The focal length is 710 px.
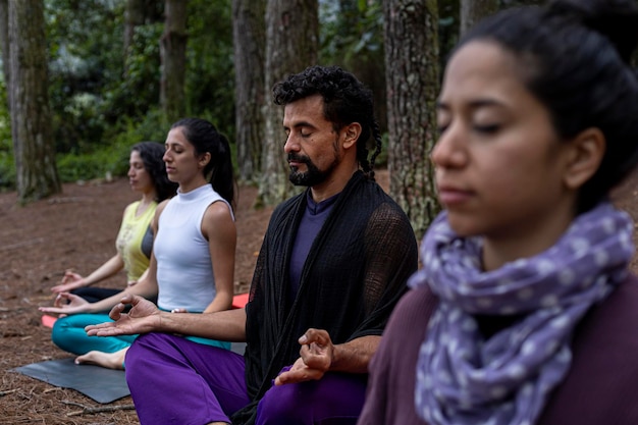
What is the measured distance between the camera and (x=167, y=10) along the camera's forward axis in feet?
52.0

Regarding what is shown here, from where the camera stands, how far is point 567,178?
1.26m

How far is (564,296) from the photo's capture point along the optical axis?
119 cm

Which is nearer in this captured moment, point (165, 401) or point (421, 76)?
point (165, 401)

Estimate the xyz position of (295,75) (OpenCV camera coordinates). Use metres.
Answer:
(-0.10, -0.59, 3.07)

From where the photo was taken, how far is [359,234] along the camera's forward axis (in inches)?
112

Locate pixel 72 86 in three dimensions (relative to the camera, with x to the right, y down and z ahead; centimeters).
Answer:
(-809, -415, 2341)

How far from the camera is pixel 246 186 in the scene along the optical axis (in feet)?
39.5

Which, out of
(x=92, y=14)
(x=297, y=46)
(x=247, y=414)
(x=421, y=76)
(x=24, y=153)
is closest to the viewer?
(x=247, y=414)

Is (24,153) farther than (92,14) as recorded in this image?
No

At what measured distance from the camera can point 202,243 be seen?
412 centimetres

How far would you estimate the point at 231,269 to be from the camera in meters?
4.05

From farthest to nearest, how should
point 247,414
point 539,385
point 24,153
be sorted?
point 24,153 → point 247,414 → point 539,385

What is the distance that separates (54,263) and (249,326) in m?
6.71

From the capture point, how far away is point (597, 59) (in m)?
1.22

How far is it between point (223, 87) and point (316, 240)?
17477 millimetres

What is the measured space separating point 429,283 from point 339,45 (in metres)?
12.7

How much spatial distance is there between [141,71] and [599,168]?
753 inches

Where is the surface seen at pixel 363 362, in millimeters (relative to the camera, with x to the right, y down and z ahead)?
(159, 537, 2553)

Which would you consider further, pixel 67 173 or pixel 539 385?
pixel 67 173

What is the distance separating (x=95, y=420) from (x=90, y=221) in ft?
28.2

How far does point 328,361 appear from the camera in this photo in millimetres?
2393

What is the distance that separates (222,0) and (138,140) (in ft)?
16.5
